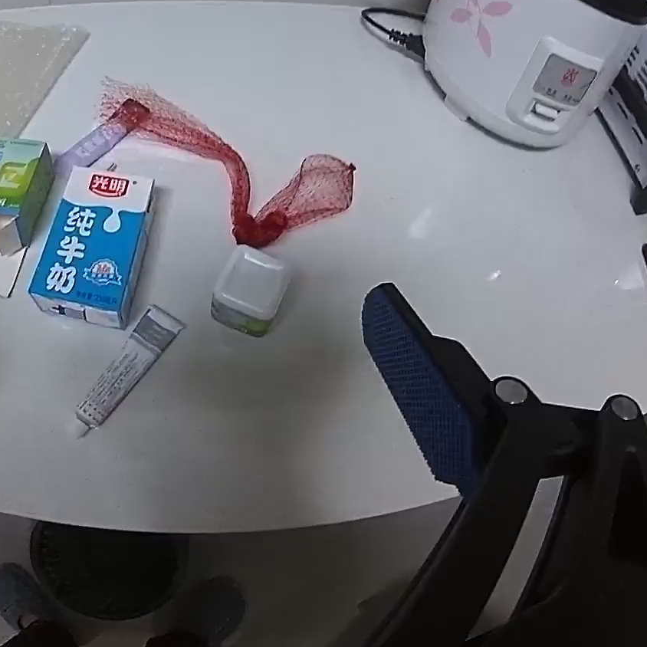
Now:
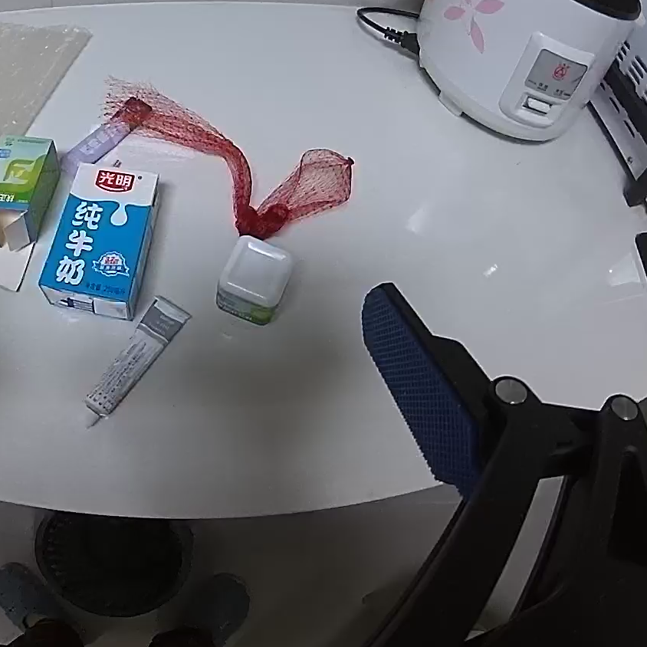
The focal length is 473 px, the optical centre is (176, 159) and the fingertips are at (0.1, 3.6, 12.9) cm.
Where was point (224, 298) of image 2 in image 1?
[219, 309]
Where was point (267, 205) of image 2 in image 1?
[266, 212]
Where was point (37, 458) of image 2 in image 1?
[27, 468]
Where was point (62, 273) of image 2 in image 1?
[53, 280]
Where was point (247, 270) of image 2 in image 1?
[242, 282]
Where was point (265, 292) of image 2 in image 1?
[261, 304]
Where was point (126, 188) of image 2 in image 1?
[120, 193]
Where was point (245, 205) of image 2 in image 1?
[243, 211]
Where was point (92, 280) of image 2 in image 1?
[83, 289]
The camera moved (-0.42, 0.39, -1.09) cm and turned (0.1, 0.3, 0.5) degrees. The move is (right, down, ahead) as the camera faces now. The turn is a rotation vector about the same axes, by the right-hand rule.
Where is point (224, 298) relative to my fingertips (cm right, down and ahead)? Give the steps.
Match in image 1: (219, 309)
Lens distortion: too large to triangulate
Depth by eye ≈ 29.0 cm
Right of the camera ≈ 3.1 cm
Down from the camera ≈ 8.8 cm
Offset = (right, down, depth) − fingertips = (3.1, 8.8, 29.0) − (0.1, 3.6, 12.9) = (3.0, 5.2, 16.1) cm
If I closed now, would that point be between the fingertips? no
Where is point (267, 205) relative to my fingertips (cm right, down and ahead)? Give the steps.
Match in image 1: (266, 212)
Lens distortion: small
Without the rotation = (266, 212) rotated by (-0.1, -0.3, -0.5) degrees = (264, 212)
Shift in y = 212 − 205 = 7 px, too small to triangulate
Depth by eye ≈ 37.2 cm
Right of the camera ≈ 7.3 cm
Down from the camera ≈ 3.7 cm
Offset = (right, down, depth) − fingertips = (7.3, 3.7, 37.2) − (0.1, 3.6, 12.9) = (7.2, 0.1, 24.3) cm
If I closed now, would that point be between the fingertips? no
